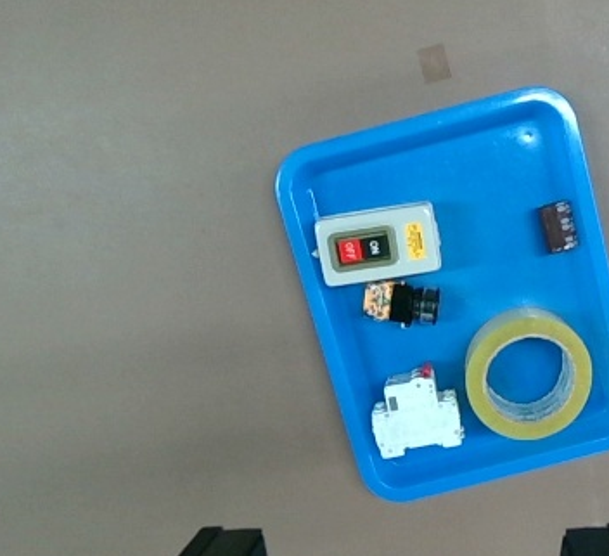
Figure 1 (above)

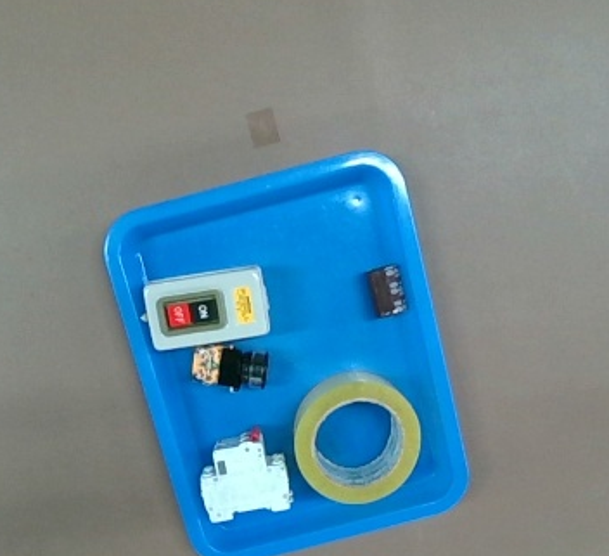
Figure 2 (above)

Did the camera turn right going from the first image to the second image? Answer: yes
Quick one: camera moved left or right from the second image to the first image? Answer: left
